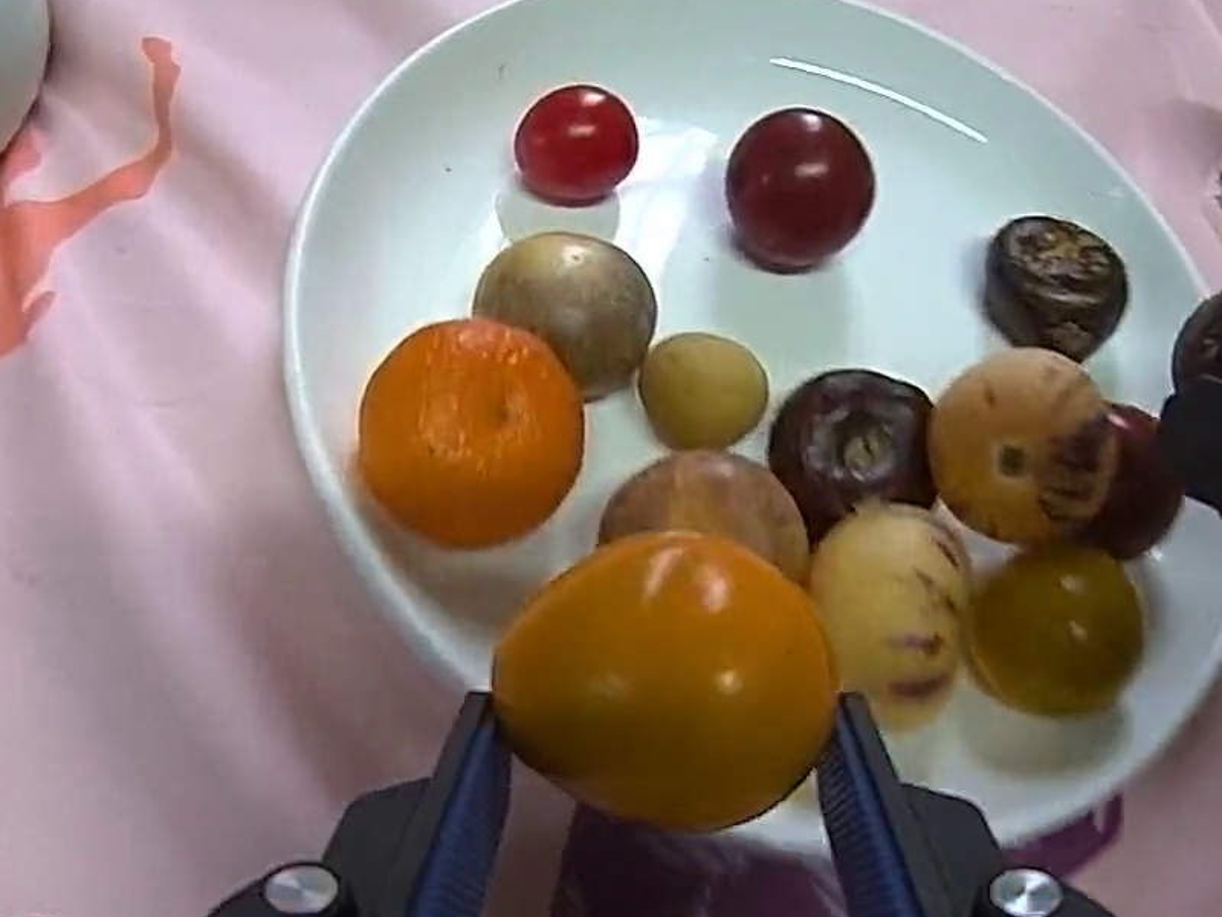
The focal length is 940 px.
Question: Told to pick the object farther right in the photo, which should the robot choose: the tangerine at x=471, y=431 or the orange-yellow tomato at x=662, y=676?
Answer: The orange-yellow tomato

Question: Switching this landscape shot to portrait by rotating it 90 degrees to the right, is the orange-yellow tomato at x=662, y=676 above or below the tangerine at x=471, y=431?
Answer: Below

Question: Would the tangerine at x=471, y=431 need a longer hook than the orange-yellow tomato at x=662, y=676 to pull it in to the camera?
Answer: Yes

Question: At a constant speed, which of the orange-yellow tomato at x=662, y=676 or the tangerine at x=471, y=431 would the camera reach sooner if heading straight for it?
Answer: The orange-yellow tomato

